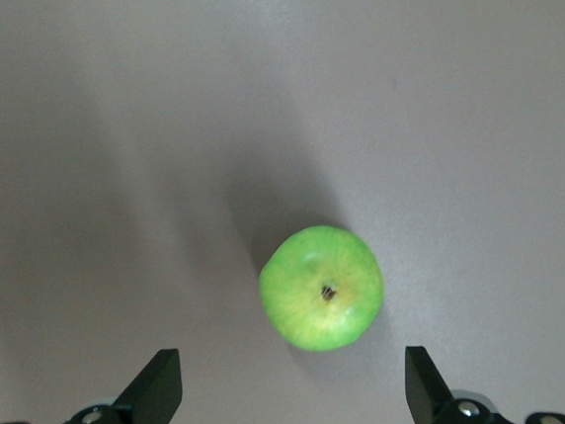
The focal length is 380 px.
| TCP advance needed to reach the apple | 54 mm. |
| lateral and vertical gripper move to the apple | Right: 13 mm / up: 13 mm. |
